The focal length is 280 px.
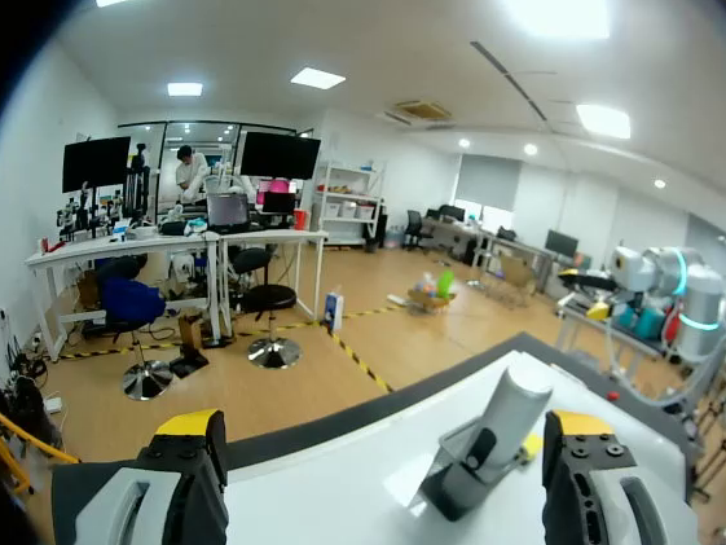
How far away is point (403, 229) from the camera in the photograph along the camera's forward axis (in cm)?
569.5

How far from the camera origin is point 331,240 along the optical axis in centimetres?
484.6

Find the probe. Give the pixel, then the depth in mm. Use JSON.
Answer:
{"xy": [510, 408], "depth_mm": 174}

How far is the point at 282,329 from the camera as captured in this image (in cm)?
204.6

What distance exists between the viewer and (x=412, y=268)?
14.181 feet

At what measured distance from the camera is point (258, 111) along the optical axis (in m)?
4.562

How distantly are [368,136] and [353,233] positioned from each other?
6.199 ft

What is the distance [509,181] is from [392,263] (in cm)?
296.3

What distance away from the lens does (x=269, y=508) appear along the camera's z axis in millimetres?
203

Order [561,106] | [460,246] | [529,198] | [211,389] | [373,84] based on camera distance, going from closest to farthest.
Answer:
1. [211,389]
2. [561,106]
3. [373,84]
4. [529,198]
5. [460,246]

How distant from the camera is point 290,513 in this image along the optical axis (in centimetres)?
20.2

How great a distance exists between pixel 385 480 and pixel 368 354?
1675 millimetres

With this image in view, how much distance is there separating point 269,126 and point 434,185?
12.273ft

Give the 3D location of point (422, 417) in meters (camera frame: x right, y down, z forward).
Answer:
(0.091, 0.228, 0.381)

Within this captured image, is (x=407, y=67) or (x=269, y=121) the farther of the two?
(x=269, y=121)

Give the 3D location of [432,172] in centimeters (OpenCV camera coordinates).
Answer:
(147.3, -219.9, 557.2)

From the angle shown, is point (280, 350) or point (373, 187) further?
point (373, 187)

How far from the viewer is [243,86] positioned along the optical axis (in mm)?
3204
